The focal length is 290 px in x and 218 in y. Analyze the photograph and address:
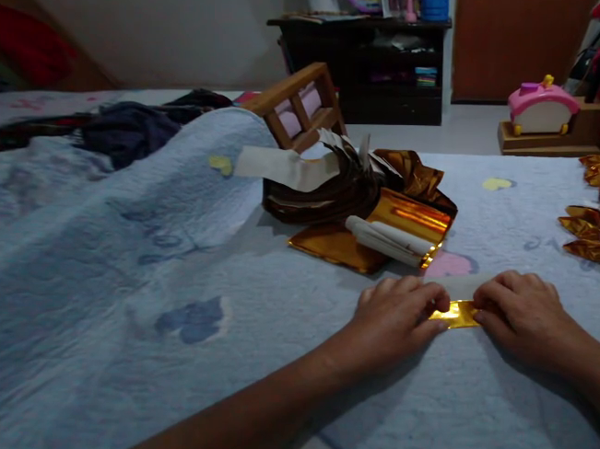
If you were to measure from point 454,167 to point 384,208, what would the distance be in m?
0.22

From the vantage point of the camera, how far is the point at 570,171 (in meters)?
0.38

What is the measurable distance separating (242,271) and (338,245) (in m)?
0.12

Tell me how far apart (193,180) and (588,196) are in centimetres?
64.5

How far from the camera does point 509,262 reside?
11.91 inches

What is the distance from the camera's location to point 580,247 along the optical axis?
10.66 inches

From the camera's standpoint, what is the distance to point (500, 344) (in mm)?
232

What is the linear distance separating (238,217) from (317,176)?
219mm

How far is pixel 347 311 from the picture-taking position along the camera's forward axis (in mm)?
337

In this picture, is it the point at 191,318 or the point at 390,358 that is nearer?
the point at 390,358

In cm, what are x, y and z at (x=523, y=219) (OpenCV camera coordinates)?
(31.5, -0.7, 34.3)

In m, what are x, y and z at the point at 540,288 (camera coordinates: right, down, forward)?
(0.236, 0.095, 0.234)

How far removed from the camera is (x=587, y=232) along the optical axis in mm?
273

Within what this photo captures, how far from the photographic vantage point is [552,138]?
2.648ft

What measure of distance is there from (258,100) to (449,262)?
651 millimetres

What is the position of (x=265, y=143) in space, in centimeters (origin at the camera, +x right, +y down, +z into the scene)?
(-6.8, -23.8, 72.0)

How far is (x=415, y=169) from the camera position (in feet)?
1.42

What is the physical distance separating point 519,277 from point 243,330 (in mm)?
304

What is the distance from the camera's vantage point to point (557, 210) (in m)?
0.33
